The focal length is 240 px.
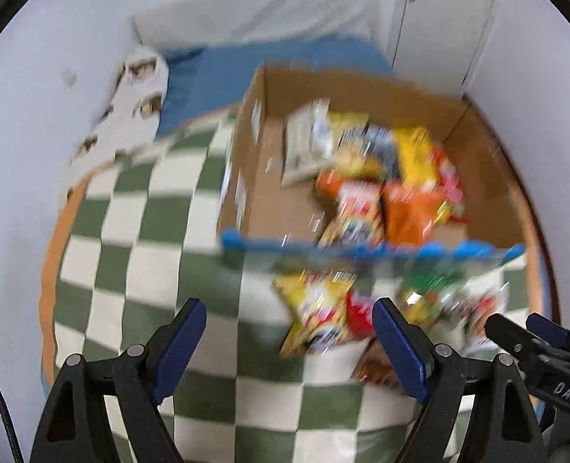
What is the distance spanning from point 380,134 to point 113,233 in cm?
42.6

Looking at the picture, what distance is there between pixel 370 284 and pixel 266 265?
0.13 m

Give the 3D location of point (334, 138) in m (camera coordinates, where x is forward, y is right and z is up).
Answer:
(0.296, 0.065, 0.122)

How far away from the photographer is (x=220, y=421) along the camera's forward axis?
22.4cm

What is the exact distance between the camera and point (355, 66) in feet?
3.23

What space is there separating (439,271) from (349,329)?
12.4cm

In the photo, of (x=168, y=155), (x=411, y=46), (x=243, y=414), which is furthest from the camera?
(x=411, y=46)

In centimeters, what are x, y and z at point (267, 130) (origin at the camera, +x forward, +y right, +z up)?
(35.0, -2.8, 15.5)

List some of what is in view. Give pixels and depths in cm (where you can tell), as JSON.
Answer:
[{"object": "cardboard box", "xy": [255, 186]}, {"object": "white door", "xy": [445, 24]}, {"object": "blue sheet", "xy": [247, 67], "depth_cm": 101.3}, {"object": "yellow bag", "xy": [318, 313], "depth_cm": 23.4}, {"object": "orange bag", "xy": [413, 214], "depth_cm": 25.4}, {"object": "green-and-white checkered blanket", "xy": [148, 265], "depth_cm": 27.3}]

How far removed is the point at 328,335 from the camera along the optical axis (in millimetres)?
233

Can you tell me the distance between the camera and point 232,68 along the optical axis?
101.8cm

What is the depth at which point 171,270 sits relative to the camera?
271mm

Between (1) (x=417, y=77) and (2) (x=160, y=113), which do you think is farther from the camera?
(1) (x=417, y=77)

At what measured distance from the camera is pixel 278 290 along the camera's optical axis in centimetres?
26.5

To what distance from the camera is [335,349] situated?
251mm

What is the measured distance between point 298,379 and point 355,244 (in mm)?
167

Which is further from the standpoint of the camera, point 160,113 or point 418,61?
point 418,61

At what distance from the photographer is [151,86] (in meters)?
0.92
